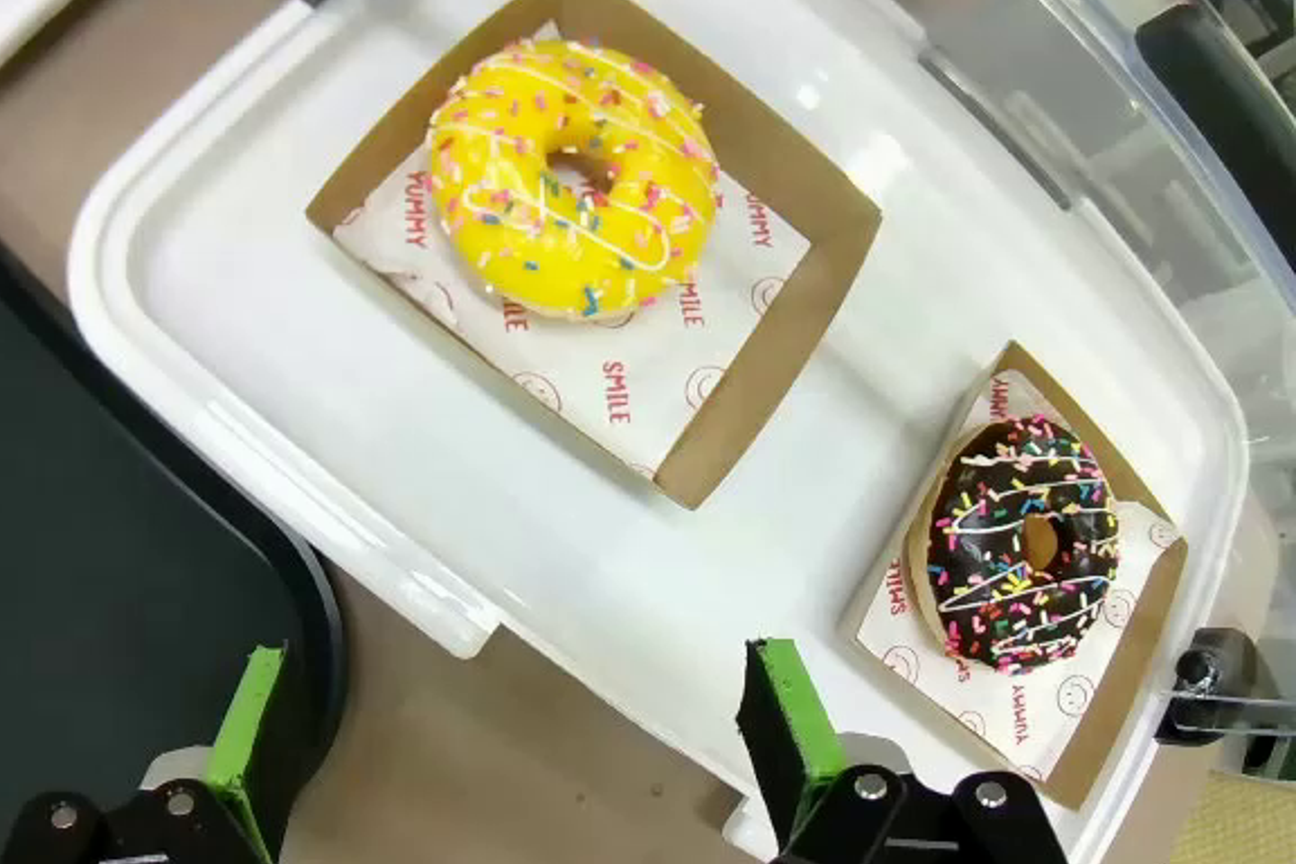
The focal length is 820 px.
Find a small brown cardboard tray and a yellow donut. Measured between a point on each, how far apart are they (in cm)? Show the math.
Small brown cardboard tray: at (763, 151), depth ~ 26.0 cm
Yellow donut: at (572, 253), depth ~ 22.1 cm
Gap across the image ~ 7.7 cm
Depth gap = 26.0 - 22.1 = 3.9 cm
Straight-line distance = sqrt(gap across the image**2 + depth gap**2) = sqrt(7.7**2 + 3.9**2) = 8.6 cm
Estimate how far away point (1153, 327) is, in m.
0.308
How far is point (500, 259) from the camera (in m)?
0.221
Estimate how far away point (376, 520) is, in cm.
21.4
